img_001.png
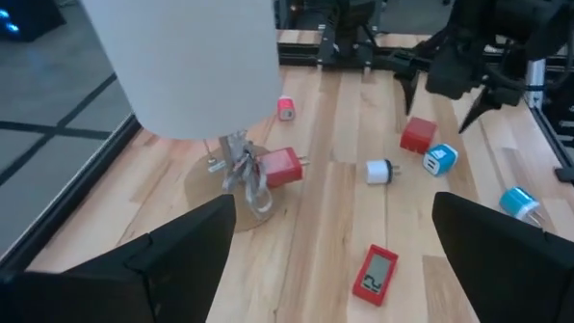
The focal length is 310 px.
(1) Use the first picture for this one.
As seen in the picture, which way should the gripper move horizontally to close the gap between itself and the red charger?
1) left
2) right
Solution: 2
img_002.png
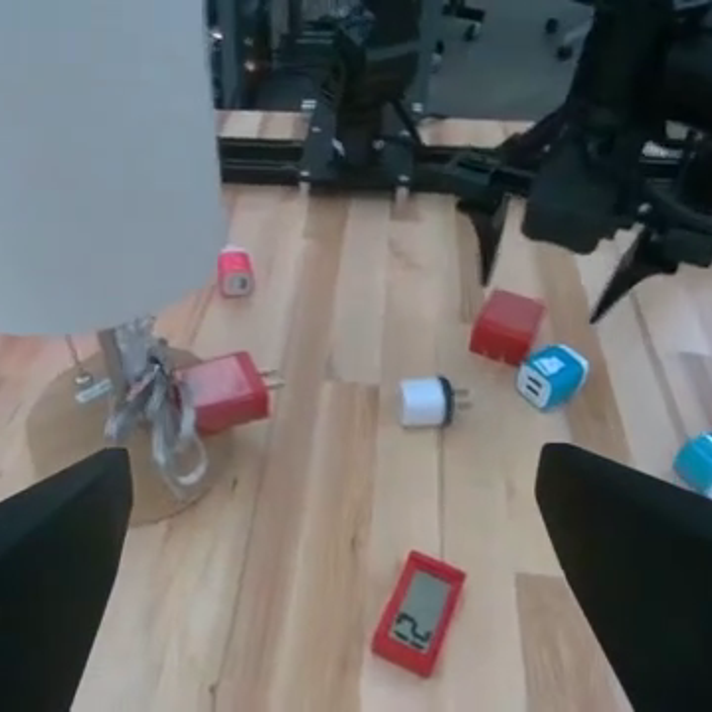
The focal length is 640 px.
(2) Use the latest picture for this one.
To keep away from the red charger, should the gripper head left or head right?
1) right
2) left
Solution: 2
